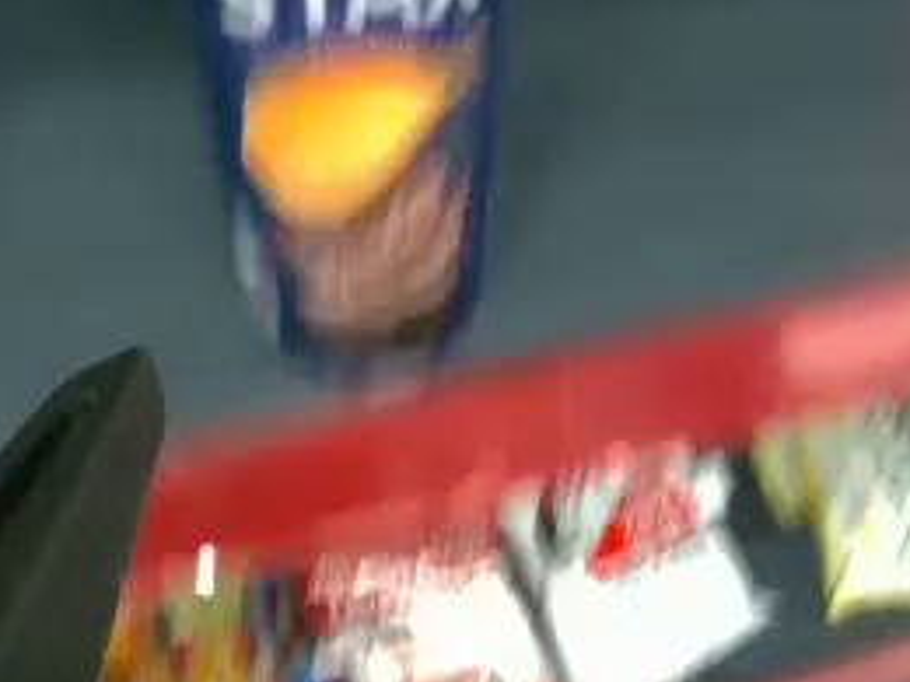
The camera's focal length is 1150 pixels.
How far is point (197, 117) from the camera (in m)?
0.35
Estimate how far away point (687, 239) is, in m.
0.33
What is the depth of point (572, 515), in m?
0.71
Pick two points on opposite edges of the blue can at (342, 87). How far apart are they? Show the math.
Actual span ≈ 5.7 cm
Endpoints: (208, 87), (495, 87)
Span in pixels = 495 - 208 = 287 px
